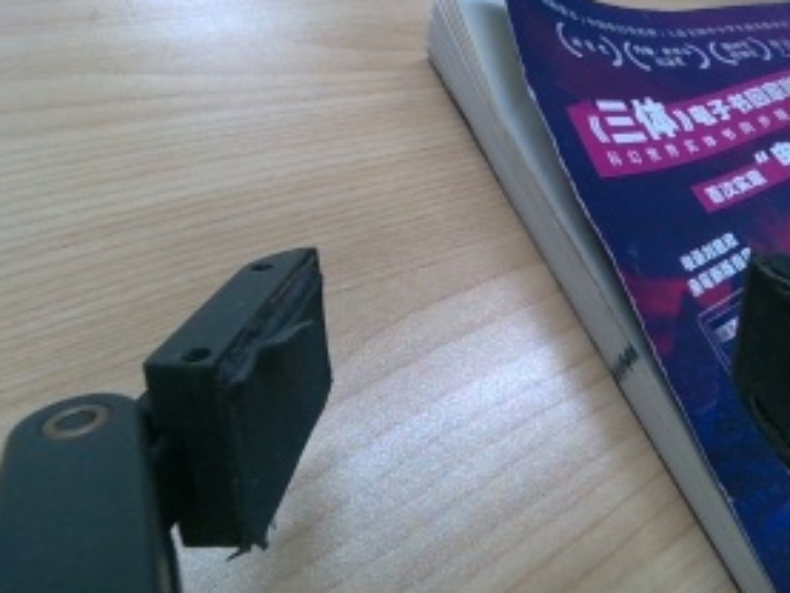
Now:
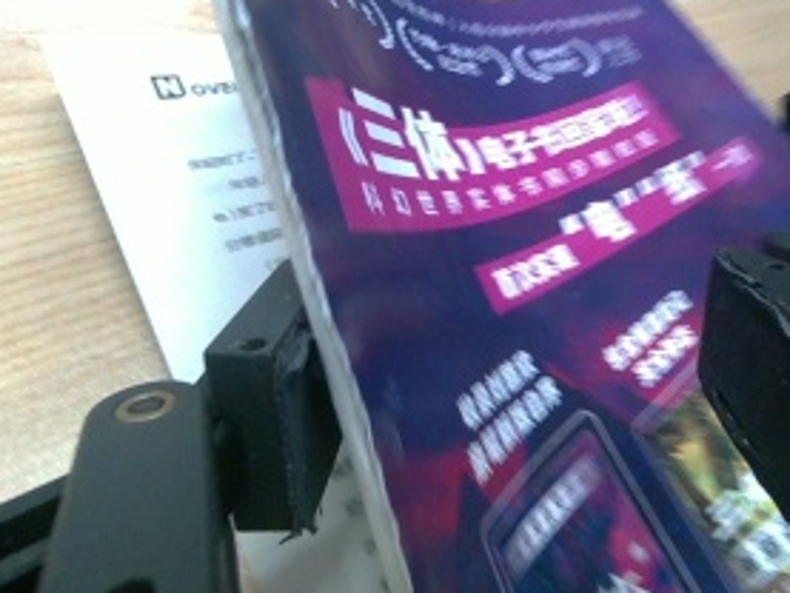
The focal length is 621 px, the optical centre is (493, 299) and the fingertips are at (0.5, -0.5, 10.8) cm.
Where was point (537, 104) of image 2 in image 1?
[730, 79]
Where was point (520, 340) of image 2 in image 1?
[726, 227]
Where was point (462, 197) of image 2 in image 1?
[678, 146]
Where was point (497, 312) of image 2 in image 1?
[708, 211]
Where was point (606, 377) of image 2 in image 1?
out of view
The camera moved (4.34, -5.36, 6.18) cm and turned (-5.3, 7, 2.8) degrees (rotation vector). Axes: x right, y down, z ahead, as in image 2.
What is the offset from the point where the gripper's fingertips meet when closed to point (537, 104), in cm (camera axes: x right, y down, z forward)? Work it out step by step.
In image 1: (730, 79)
Lens distortion: small
Without the rotation = (730, 79) rotated by (5.3, -7, -2.8) degrees = (642, 12)
Disparity in x = 642 - 537 = 105 px
Pixels from centre = 642 - 493 = 149 px
Depth = (focal length * move right - pixels from centre * move ahead) / disparity = (621 * 4.34 - 149 * 6.18) / 105 = (2695.14 - 920.82) / 105 = 1774.32 / 105 = 16.9 cm
Right of the camera = (x - centre x) * depth / focal length = (537 - 493) * 16.9 / 621 = 1.2 cm
Down from the camera = (y - centre y) * depth / focal length = (104 - 299) * 16.9 / 621 = -5.3 cm
Offset = (right, down, depth) - fingertips = (1.2, -5.3, 16.9) - (0.5, -0.5, 10.8) = (0.7, -4.8, 6.1) cm
If I closed now, would that point be between the fingertips? no
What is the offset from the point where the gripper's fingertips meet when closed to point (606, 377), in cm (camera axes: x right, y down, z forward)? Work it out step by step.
In image 1: out of view, so can't triangulate
Depth ~ 12.9 cm
Right of the camera = (x - centre x) * depth / focal length = (606 - 493) * 12.9 / 621 = 2.3 cm
Down from the camera = (y - centre y) * depth / focal length = (377 - 299) * 12.9 / 621 = 1.6 cm
Offset = (right, down, depth) - fingertips = (2.3, 1.6, 12.9) - (0.5, -0.5, 10.8) = (1.8, 2.1, 2.1) cm
If I closed now, would that point be between the fingertips? no
